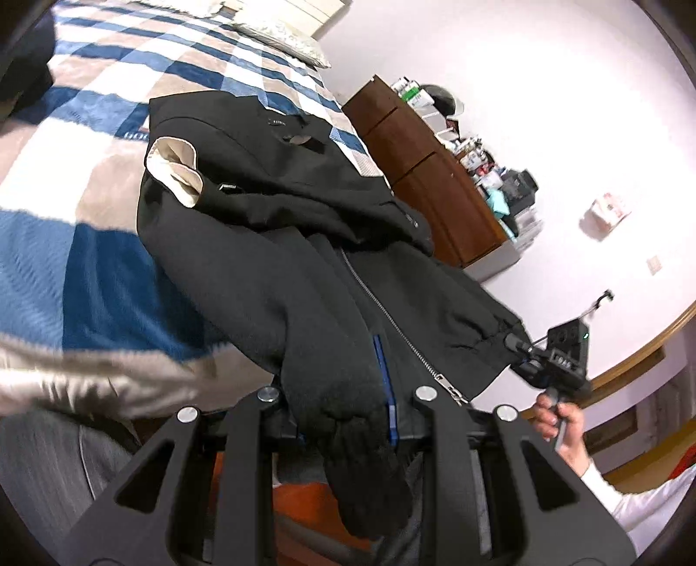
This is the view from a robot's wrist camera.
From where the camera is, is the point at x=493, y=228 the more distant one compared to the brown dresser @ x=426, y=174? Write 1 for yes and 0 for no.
0

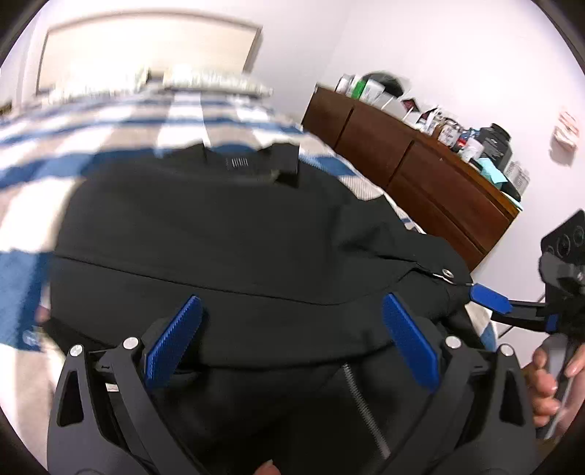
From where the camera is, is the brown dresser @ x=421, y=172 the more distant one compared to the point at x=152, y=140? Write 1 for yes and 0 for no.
1

